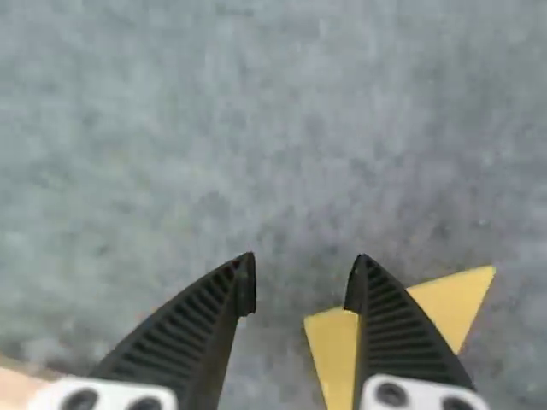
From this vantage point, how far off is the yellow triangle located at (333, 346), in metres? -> About 0.133 metres
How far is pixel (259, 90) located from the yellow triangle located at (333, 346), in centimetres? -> About 10.2 centimetres
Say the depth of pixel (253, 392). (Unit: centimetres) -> About 13.6 centimetres
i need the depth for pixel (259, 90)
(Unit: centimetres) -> About 15.7 centimetres
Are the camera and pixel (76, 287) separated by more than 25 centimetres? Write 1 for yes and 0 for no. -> 0
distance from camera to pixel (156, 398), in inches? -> About 2.8 inches
